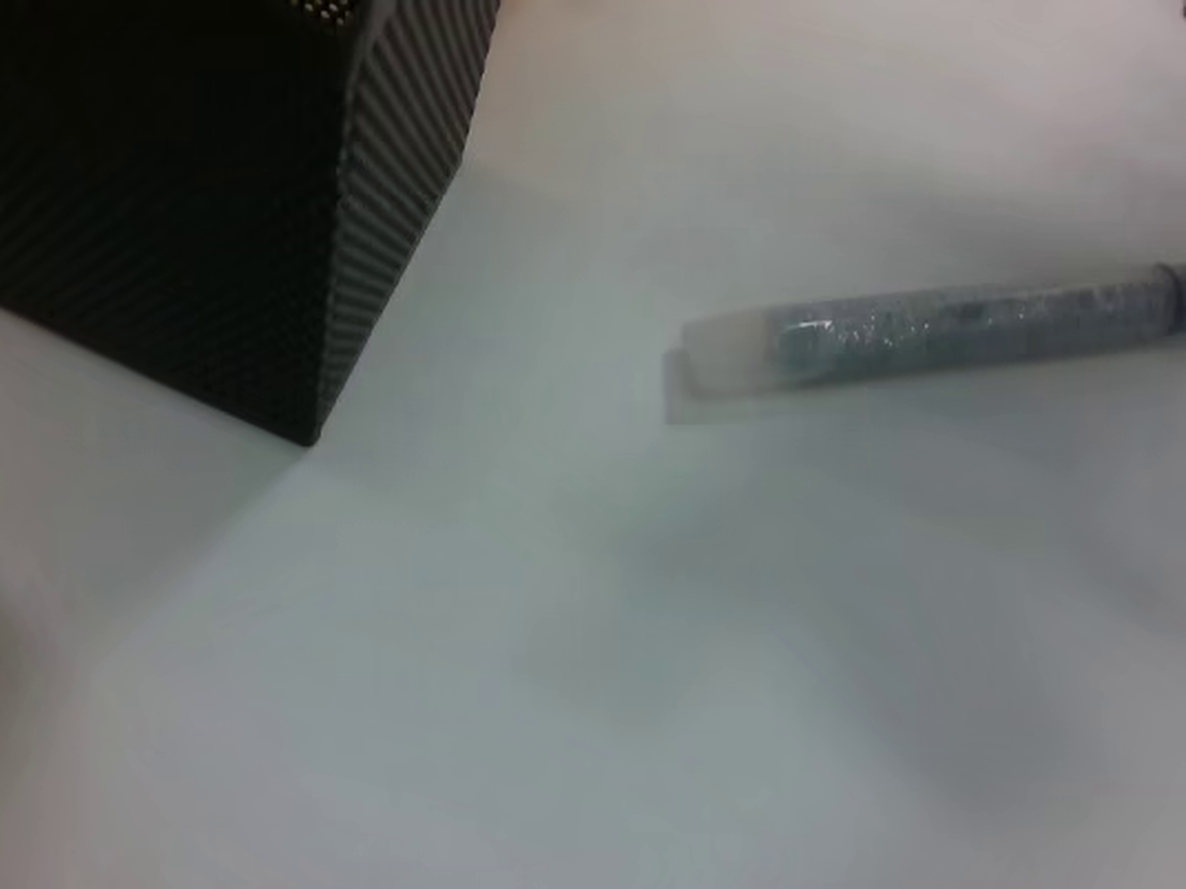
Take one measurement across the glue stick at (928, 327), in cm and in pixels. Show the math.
Physical span ≈ 1.6 cm
Endpoints: (924, 292), (933, 371)
Span in the image = sqrt((933 - 924)^2 + (371 - 292)^2) = 80 px
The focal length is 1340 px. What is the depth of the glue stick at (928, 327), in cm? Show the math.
Depth = focal length * physical span / span in the image = 1340 * 1.6 / 80 = 26.8 cm
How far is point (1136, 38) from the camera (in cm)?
30.8
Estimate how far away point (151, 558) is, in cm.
23.1
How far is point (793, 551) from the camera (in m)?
0.25
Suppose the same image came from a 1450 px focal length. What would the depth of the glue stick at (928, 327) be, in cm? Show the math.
Depth = focal length * physical span / span in the image = 1450 * 1.6 / 80 = 29.0 cm
